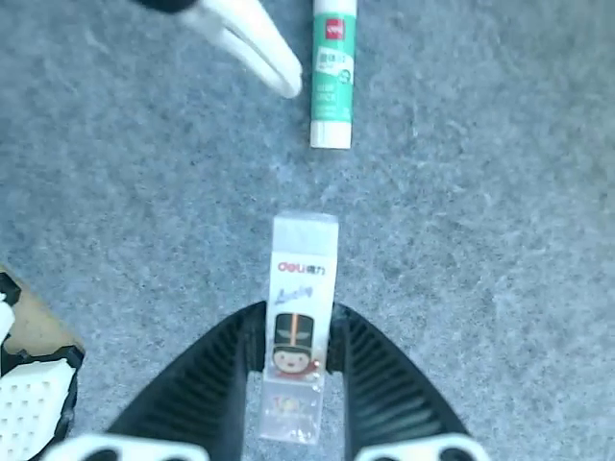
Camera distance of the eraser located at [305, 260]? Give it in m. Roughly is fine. It's roughly 0.12 m from the lens.
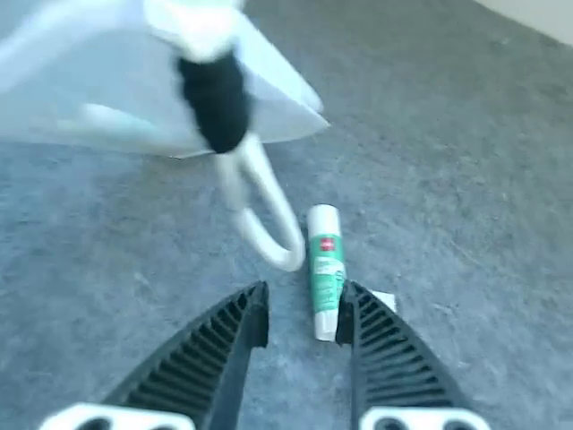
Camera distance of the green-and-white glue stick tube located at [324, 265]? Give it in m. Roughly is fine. It's roughly 0.24 m from the lens.
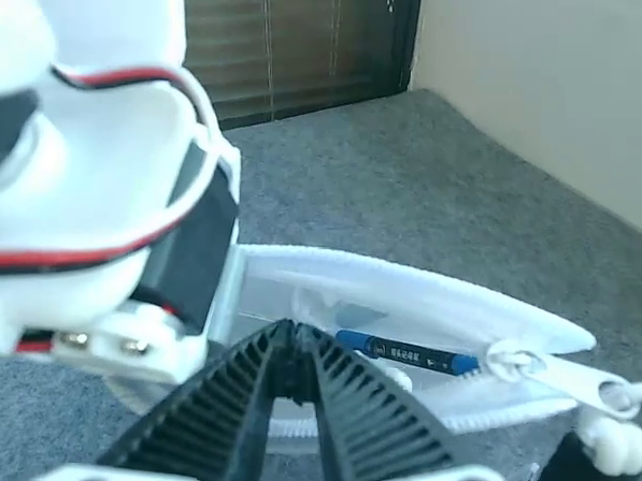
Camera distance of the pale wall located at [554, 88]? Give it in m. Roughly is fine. It's roughly 0.44 m from the lens.
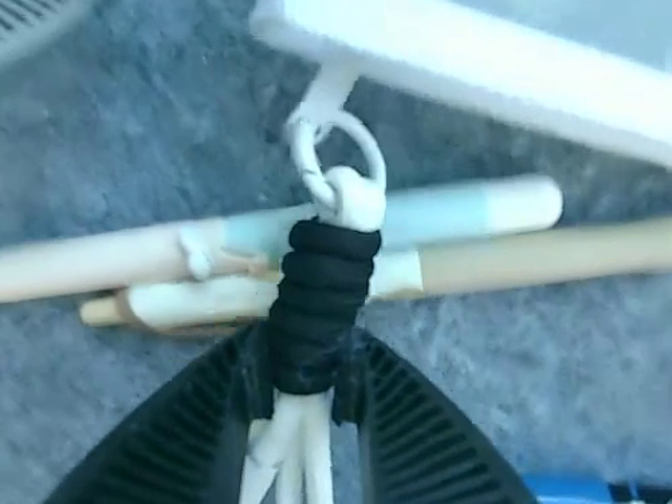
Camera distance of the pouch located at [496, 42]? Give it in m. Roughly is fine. It's roughly 0.09 m from the lens.
